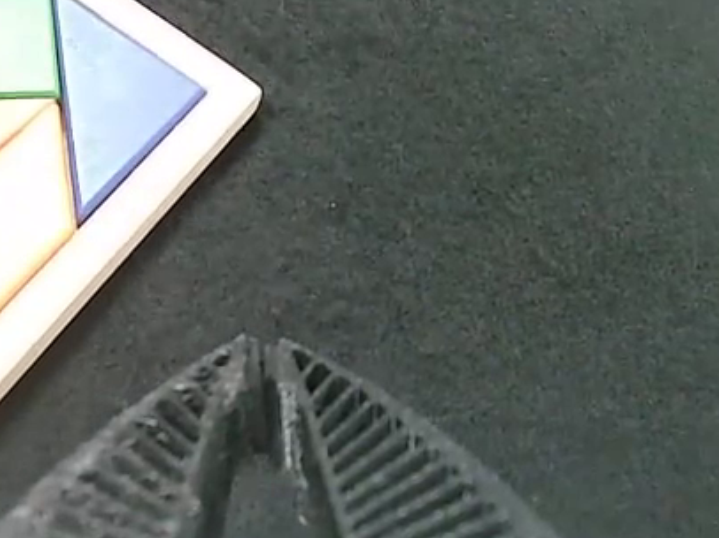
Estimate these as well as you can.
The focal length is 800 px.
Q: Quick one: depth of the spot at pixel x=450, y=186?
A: Approx. 218 mm.
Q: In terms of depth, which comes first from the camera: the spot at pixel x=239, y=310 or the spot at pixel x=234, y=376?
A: The spot at pixel x=234, y=376.
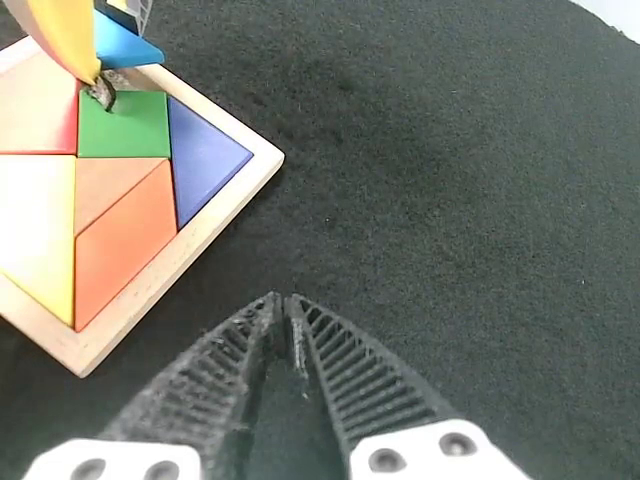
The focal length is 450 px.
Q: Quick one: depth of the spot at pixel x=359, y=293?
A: Approx. 194 mm.
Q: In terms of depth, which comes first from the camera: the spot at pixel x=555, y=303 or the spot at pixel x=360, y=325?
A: The spot at pixel x=360, y=325.
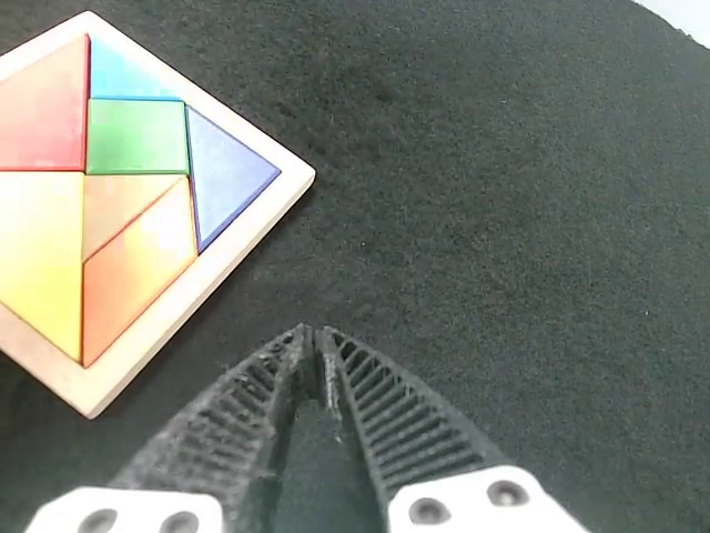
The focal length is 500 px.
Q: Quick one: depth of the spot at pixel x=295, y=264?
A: Approx. 194 mm.
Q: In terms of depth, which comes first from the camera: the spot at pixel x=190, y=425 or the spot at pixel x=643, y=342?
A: The spot at pixel x=190, y=425.
